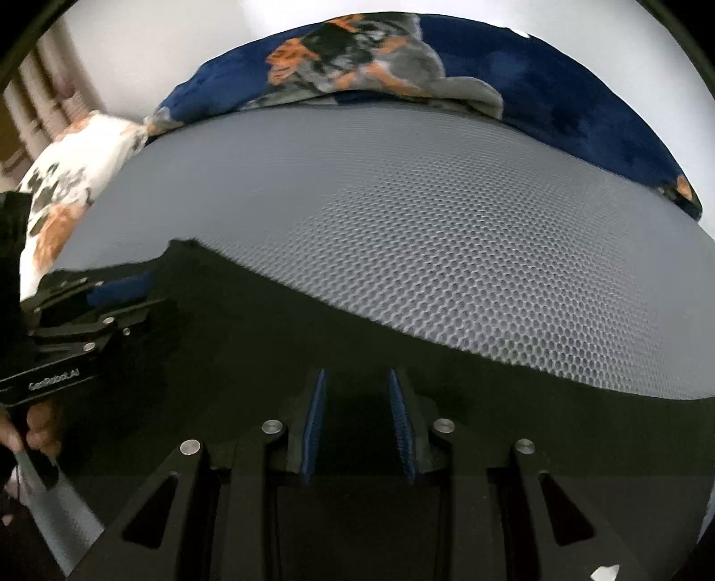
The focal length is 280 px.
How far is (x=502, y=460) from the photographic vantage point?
6.5cm

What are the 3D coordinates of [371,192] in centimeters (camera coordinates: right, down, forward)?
(1.2, -8.5, 19.9)

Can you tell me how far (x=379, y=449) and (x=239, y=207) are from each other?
215 millimetres

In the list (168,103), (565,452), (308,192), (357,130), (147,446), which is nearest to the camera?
(565,452)

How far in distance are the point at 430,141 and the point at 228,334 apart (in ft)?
0.781

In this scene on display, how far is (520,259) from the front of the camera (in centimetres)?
15.7

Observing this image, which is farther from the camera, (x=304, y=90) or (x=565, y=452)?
(x=304, y=90)

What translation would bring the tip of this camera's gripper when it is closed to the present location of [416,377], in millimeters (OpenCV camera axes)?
(29, 0, 2)

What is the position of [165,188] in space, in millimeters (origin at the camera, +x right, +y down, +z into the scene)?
(-248, -149, 272)

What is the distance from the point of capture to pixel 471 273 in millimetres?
156

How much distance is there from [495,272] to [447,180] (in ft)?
0.298

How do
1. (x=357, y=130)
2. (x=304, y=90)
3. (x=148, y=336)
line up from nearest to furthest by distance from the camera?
(x=148, y=336) < (x=357, y=130) < (x=304, y=90)

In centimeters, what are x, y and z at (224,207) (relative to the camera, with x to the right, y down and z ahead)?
(-12.1, -8.9, 22.2)

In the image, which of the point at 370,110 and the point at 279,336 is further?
the point at 370,110

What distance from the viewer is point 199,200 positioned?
9.35 inches

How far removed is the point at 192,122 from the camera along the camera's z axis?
1.234 feet

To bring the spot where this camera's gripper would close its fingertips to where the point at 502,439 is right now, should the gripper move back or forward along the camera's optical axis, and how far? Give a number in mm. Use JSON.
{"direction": "back", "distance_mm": 21}

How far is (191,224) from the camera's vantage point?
0.723 feet

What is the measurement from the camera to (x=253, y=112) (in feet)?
1.083

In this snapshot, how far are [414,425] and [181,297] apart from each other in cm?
17.6

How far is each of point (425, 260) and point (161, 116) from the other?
22.96 inches

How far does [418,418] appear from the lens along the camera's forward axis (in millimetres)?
85

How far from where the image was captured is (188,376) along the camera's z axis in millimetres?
146

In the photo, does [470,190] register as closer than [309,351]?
No

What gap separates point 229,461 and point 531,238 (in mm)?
208

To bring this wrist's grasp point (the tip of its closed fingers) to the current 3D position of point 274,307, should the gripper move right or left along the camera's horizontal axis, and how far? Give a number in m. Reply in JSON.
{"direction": "left", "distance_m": 0.050}

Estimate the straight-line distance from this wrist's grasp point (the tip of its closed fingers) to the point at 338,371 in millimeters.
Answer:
13
